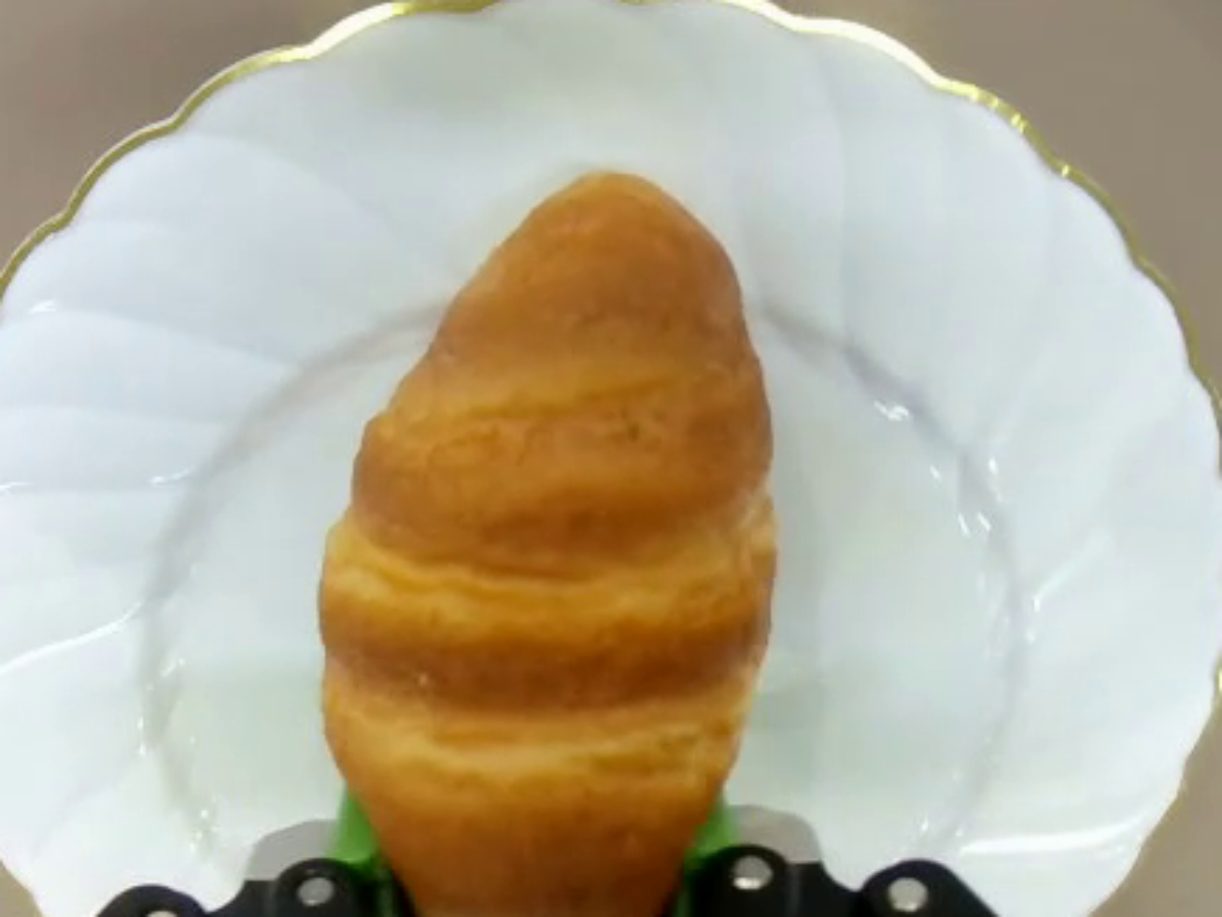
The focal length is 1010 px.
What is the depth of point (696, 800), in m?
0.110
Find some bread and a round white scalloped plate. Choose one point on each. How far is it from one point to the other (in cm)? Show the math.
Bread: at (553, 607), depth ≈ 10.7 cm
Round white scalloped plate: at (987, 522), depth ≈ 13.6 cm
Difference in the image plane ≈ 6.7 cm
Depth difference = 13.6 − 10.7 = 2.9 cm
Total distance = √(difference in the image plane² + depth difference²) = √(6.7² + 2.9²) = 7.3 cm
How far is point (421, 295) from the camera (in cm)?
12.9
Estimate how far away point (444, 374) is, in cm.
11.6
